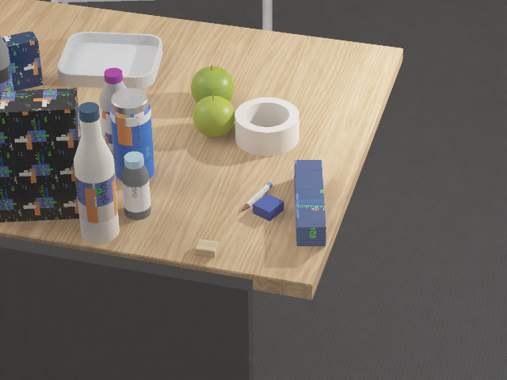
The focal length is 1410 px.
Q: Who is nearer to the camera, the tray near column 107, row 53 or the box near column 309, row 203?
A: The box, it seems.
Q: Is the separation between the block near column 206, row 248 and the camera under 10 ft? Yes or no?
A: yes
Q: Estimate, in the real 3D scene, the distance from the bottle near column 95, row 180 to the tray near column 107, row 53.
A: Approximately 1.9 ft.
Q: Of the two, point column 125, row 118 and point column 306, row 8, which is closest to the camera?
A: It's point column 125, row 118.
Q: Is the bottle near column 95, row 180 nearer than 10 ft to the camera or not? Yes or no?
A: yes
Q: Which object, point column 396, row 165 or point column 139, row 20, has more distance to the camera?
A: Point column 396, row 165, by depth.
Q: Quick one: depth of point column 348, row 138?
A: I'd estimate 7.9 ft.
